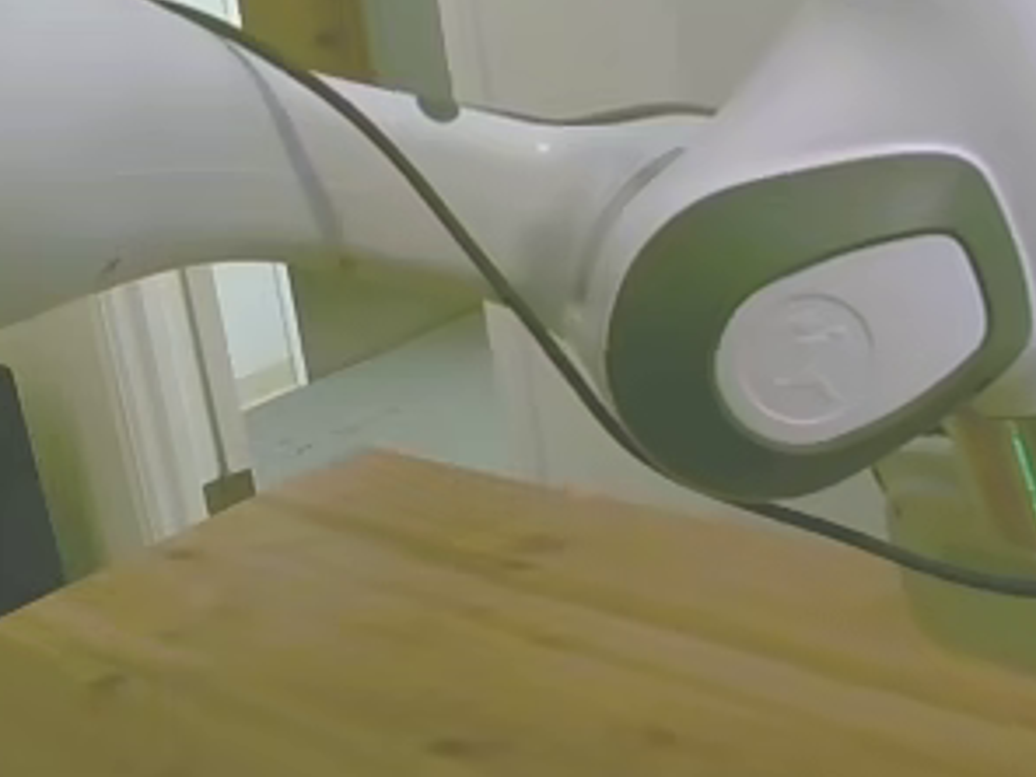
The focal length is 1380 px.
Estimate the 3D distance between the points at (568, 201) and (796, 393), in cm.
12.0
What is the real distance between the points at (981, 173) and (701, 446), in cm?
9.9
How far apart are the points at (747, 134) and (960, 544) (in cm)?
19.4
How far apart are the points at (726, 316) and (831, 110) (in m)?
0.061
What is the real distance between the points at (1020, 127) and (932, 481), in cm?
15.8
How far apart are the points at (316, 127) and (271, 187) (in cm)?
2.3
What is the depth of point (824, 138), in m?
0.350
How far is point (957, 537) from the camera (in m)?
0.473
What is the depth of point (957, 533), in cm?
47.2
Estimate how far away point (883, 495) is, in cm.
49.0
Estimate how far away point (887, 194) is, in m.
0.339
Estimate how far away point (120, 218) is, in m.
0.357
